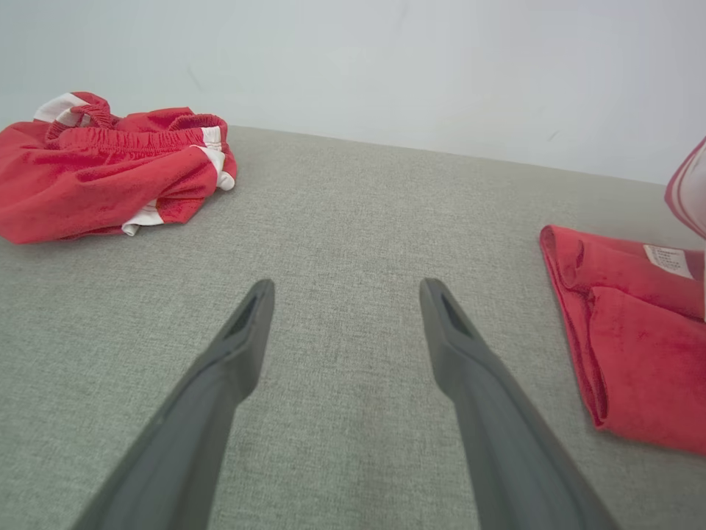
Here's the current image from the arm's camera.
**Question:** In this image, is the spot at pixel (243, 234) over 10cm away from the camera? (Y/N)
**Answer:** Y

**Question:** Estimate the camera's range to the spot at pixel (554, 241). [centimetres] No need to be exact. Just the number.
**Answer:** 26

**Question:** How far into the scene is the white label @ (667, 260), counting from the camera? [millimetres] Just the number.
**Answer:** 235

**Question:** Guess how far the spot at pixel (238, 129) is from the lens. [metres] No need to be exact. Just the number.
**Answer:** 0.43

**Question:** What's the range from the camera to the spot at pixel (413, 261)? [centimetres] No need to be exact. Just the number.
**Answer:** 24

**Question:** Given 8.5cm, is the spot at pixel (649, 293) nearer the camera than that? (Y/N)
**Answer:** N

